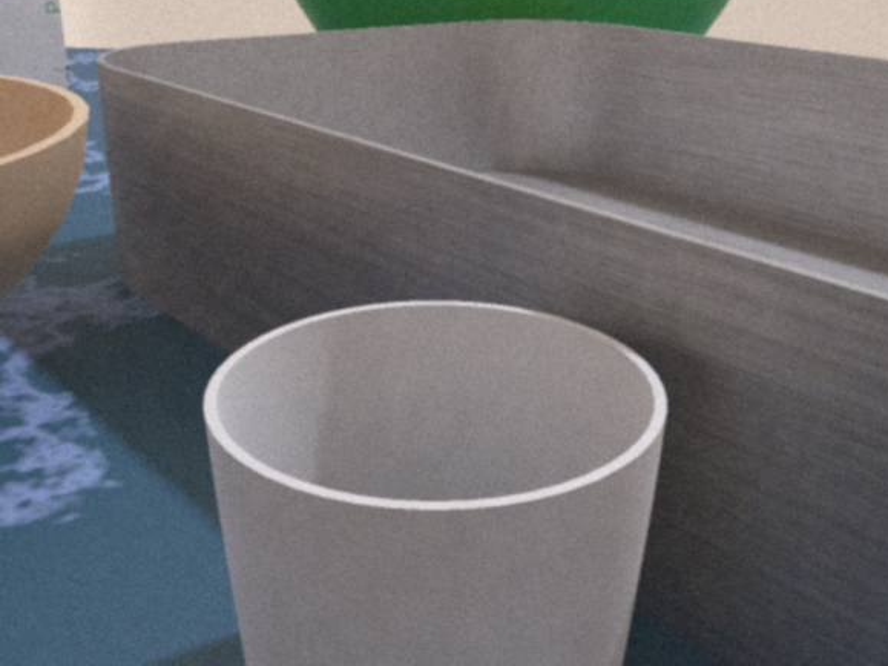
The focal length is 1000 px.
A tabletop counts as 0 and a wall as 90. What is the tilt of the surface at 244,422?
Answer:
Approximately 87°.
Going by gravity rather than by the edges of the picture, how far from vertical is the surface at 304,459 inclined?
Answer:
Approximately 4°.
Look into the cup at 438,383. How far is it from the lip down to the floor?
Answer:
Approximately 4.2 cm.
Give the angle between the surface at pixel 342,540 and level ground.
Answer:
Approximately 88°.
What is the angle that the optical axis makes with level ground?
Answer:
Approximately 23°.
